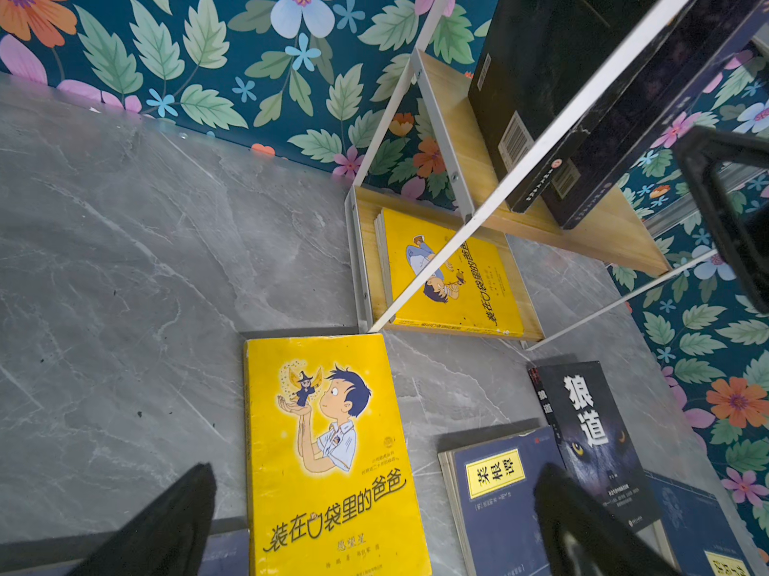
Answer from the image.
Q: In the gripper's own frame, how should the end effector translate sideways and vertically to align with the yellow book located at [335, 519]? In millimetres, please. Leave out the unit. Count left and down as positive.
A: 33, 194
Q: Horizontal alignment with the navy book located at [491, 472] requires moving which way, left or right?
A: right
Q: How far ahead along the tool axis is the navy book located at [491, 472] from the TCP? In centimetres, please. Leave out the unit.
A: 17.8
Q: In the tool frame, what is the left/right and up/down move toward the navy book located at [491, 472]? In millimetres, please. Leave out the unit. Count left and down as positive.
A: -130, 235
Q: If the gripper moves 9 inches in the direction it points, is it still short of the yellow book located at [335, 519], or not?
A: no
